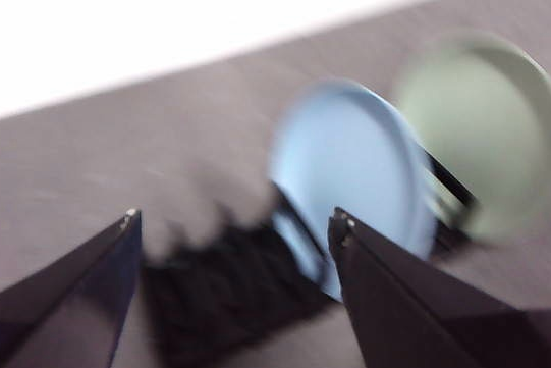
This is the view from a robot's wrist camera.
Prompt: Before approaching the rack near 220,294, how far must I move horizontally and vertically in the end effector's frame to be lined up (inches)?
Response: To line the gripper up with the rack near 220,294 in its own frame, it should move 0.7 in to the left and 9.8 in down.

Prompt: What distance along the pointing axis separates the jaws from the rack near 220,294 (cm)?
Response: About 27.1 cm along the axis.

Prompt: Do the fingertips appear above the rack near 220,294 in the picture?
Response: Yes.

